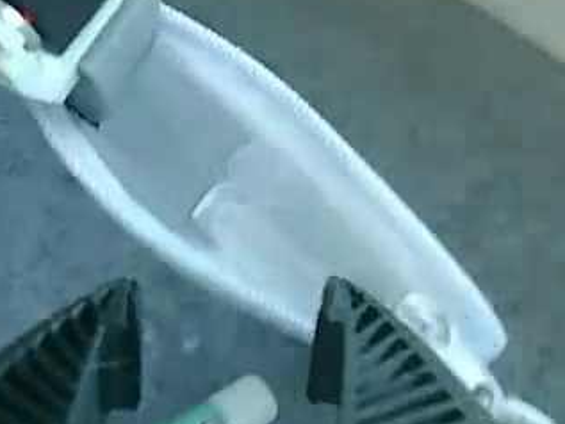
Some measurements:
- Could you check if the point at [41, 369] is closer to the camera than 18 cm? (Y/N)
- Y.
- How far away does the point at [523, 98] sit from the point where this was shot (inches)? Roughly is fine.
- Maybe 21 in.
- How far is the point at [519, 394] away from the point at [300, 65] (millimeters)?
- It comes to 253 mm.
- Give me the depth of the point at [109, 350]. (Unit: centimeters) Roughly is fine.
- It's roughly 12 cm from the lens.
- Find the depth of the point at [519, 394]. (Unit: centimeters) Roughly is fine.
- Around 36 cm.
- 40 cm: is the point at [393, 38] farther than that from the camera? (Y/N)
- Y.
